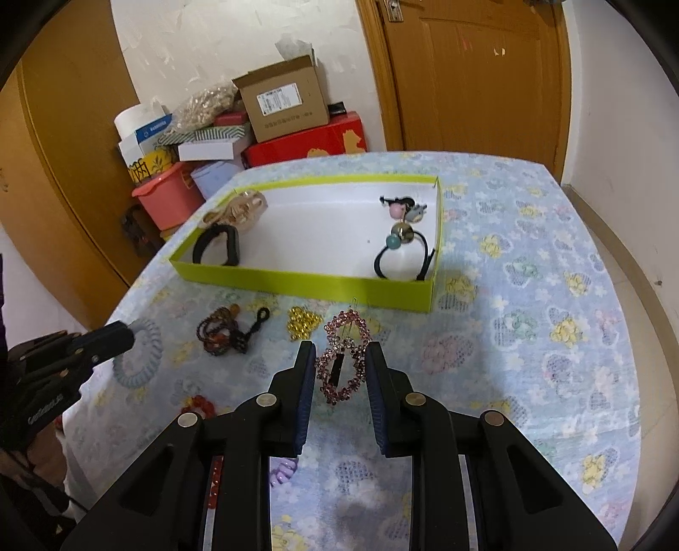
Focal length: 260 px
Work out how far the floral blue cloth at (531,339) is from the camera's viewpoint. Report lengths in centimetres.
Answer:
14.1 centimetres.
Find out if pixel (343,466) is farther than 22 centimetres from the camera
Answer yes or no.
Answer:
No.
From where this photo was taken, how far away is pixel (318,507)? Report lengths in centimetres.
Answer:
Pixel (318,507) sits about 10.6 centimetres away.
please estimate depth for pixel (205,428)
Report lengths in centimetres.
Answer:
It's about 6.6 centimetres away.
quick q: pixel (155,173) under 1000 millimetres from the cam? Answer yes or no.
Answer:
Yes.
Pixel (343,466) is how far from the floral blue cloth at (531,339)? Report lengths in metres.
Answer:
It comes to 0.147 metres.
